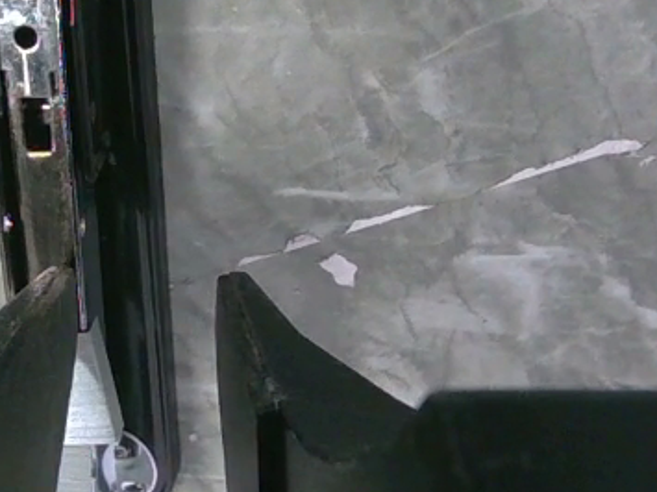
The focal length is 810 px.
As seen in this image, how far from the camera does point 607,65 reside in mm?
157

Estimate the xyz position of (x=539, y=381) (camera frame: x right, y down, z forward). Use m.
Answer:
(0.046, 0.030, 0.194)

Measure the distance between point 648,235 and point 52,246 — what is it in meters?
0.12

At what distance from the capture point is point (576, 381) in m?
0.19

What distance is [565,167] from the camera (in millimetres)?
168

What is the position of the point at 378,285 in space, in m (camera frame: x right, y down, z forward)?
(0.010, 0.008, 0.181)

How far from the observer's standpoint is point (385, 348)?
0.620ft

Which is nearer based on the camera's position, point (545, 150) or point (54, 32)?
point (54, 32)

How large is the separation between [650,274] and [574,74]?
0.156 feet

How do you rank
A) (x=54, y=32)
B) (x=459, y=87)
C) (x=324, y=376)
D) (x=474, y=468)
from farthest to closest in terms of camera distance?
(x=459, y=87) > (x=54, y=32) > (x=324, y=376) > (x=474, y=468)

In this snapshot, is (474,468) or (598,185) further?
(598,185)

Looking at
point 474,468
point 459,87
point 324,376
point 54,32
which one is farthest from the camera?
point 459,87

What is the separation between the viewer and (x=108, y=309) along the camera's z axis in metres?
0.16

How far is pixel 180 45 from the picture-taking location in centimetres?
15.3

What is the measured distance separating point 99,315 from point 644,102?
11.1 centimetres

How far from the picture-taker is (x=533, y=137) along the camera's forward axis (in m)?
0.16

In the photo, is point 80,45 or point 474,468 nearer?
point 474,468

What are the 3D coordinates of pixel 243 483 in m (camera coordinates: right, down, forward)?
(-0.010, 0.027, 0.093)

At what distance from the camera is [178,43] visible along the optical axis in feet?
0.50

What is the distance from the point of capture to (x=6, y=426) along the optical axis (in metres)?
0.09

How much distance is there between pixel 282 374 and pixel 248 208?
82 mm

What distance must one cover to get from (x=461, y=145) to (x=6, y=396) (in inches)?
4.18

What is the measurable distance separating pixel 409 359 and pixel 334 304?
23 millimetres
